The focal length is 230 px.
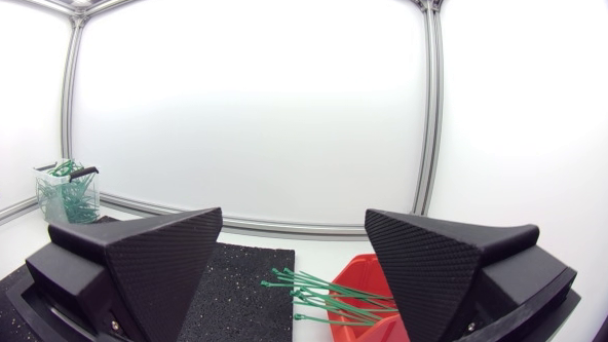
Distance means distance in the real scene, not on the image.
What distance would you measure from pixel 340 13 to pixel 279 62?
23.0 centimetres

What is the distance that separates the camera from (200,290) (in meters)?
0.36

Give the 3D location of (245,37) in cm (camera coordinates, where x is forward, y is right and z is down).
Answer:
(55.8, -16.0, -36.9)

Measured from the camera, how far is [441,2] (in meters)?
0.47

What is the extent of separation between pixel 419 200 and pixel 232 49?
695mm

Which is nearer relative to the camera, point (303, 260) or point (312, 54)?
point (303, 260)

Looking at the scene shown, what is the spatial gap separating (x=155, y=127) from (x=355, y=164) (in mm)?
613

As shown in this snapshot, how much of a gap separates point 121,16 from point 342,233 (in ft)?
3.51

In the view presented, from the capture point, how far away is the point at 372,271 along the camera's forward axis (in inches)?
13.73

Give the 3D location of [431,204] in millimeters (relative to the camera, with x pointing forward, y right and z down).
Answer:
(611, 376, 105)

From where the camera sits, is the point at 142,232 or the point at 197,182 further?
the point at 197,182

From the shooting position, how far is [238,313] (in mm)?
326

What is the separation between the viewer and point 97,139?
606 millimetres

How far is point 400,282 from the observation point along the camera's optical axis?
0.239ft

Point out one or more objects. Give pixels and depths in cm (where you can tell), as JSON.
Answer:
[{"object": "red box", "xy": [361, 285], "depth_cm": 35.2}, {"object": "ties", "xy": [321, 295]}]

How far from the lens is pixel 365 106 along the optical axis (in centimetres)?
60.8

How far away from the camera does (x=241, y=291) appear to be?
1.261 feet

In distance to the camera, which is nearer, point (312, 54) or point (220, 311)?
point (220, 311)
